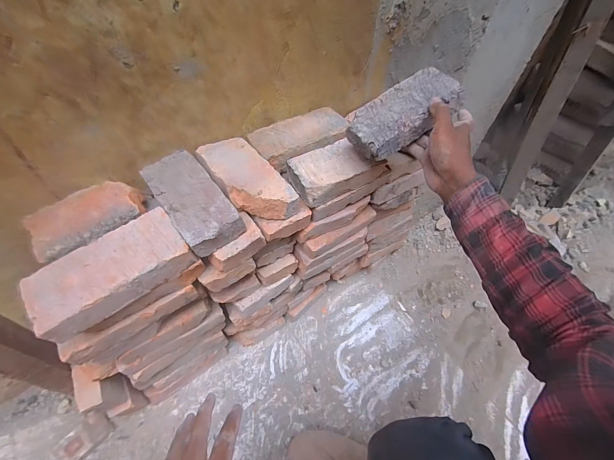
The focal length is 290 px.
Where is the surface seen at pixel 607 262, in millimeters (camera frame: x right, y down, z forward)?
(1019, 113, 964)

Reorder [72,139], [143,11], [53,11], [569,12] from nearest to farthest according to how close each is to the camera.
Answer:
[53,11] < [143,11] < [72,139] < [569,12]

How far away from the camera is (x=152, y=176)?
1.497 ft

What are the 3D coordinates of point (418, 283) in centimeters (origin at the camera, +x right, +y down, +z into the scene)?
(33.9, 16.5, 87.1)

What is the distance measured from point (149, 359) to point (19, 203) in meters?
0.322

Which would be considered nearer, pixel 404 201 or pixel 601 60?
pixel 404 201

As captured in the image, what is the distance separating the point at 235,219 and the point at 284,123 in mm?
244

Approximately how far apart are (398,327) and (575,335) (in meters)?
0.537

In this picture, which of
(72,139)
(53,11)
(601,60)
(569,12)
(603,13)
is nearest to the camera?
(53,11)

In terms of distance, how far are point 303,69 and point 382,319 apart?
0.644 metres

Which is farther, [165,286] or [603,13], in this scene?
[603,13]

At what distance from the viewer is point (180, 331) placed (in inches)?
20.41

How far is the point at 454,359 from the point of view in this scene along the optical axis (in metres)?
0.745

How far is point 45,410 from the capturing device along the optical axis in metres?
0.649

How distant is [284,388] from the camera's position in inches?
26.68

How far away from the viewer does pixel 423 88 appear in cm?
45.4

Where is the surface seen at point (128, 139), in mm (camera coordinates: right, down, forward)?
(-264, -133, 437)

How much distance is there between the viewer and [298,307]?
2.474 ft

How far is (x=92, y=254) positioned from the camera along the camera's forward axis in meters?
0.385

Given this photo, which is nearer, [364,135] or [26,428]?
[364,135]

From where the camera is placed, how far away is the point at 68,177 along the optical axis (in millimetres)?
427

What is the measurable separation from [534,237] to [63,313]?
552 millimetres

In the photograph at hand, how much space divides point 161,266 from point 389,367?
0.614 meters
